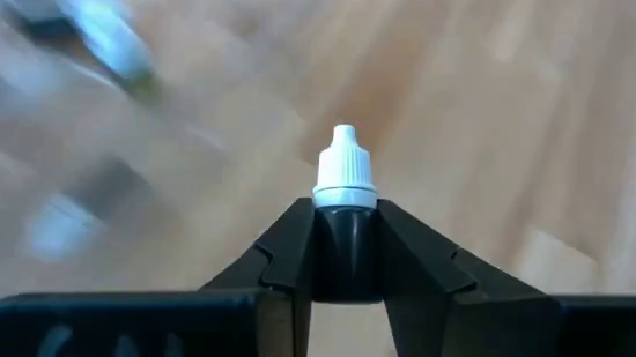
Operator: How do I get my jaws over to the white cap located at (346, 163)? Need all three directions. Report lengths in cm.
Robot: 0.2 left, 1.8 up, 0.1 back
